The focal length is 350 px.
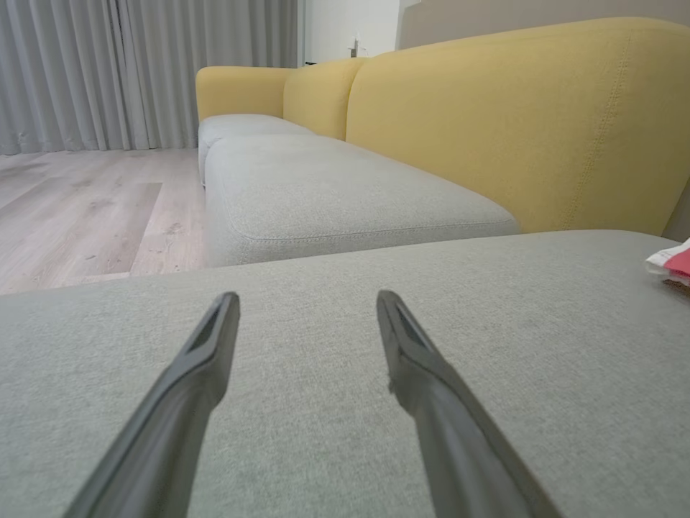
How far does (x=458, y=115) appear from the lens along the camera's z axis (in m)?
0.918

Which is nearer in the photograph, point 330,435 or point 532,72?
point 330,435

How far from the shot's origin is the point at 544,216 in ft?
2.360

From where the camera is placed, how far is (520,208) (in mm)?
758

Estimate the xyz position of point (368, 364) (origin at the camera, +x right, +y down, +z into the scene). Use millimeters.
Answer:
(14, 64, 214)

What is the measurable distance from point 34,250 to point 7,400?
54.20 inches

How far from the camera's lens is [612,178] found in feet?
2.165

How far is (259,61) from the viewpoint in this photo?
126.52 inches

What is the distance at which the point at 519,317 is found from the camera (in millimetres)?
276

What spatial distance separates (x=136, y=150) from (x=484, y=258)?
3.403 meters

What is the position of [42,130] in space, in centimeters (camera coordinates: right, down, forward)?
(-261.0, -112.5, 275.7)

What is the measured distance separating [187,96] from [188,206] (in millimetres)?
1983

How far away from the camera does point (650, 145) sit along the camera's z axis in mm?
652

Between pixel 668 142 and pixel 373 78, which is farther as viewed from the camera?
pixel 373 78

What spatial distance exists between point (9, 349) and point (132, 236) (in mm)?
1282

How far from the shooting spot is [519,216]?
2.501 feet

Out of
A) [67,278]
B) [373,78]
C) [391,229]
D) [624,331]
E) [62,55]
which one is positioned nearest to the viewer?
[624,331]

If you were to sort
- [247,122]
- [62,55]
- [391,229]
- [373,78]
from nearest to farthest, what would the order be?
[391,229] < [373,78] < [247,122] < [62,55]

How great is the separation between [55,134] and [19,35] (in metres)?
0.767

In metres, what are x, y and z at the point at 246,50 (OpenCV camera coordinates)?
(-0.883, -1.886, 3.138)

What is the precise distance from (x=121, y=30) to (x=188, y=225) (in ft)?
8.046

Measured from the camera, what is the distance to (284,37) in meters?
3.218
